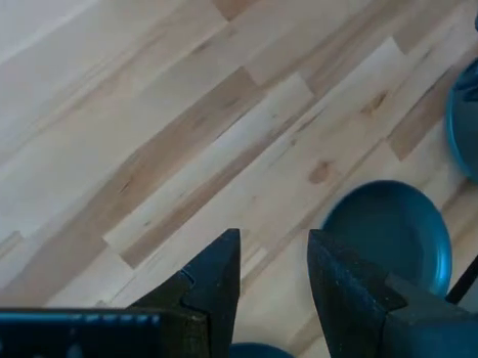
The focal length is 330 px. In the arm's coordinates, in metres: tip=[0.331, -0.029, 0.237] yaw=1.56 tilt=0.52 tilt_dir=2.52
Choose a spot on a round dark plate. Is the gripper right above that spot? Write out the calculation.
Round dark plate: pixel (385, 220)
Where the gripper would land: (184, 221)
Offset right in the picture ≈ 0.248 m
Offset up in the picture ≈ -0.002 m
Picture right, in the arm's axes = (cos(yaw), sin(yaw)) = (cos(1.56), sin(1.56)) = (0.011, 1.000)
Picture up, in the arm's axes = (-sin(yaw), cos(yaw)) = (-1.000, 0.011)
Move = offset right · picture right + offset up · picture up = 0.248 · (0.011, 1.000) + (-0.002) · (-1.000, 0.011) = (0.005, 0.248) m
Goal = tip + move = (0.331, -0.029) + (0.005, 0.248) = (0.336, 0.219) m
Length of the move = √(0.005² + 0.248²) = 0.248 m
Lined up (within 0.02 m)? 0.248 ≥ 0.02, so no
